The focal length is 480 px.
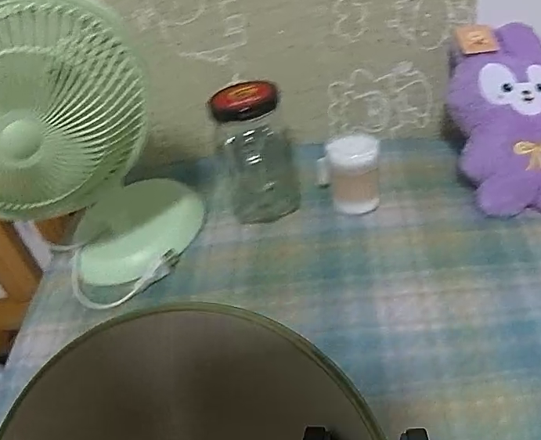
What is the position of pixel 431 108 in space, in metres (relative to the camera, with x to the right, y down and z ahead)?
(0.196, -0.147, 0.578)

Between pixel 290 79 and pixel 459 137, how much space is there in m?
0.228

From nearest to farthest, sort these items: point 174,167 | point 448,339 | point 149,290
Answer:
point 448,339, point 149,290, point 174,167

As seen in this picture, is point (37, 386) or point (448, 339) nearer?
point (37, 386)

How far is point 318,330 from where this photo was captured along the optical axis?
1.341 feet

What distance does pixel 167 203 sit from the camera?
56.8 centimetres

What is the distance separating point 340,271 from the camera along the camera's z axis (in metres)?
0.459

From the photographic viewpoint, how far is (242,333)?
13.0cm

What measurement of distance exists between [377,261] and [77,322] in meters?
0.317

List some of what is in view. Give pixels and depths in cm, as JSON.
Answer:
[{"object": "green fan", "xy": [29, 128], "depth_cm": 34.4}]

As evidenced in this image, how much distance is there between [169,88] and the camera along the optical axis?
59.0 cm

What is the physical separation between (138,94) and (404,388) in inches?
12.63

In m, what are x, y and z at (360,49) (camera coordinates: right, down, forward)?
(0.097, -0.204, 0.541)

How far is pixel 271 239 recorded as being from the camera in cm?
51.5

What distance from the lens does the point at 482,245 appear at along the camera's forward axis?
1.478 ft

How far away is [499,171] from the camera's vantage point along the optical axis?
1.505ft

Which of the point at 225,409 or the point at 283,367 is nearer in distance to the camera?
the point at 283,367

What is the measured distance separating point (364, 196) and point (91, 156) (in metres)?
0.279
